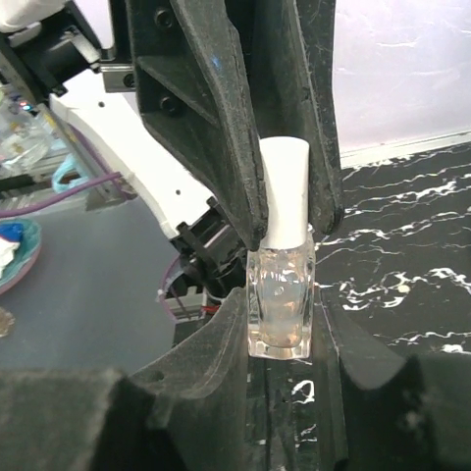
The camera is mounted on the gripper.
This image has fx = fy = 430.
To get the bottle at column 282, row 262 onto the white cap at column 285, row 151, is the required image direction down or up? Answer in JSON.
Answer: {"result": "up"}
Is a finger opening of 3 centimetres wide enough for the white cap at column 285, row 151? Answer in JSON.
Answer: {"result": true}
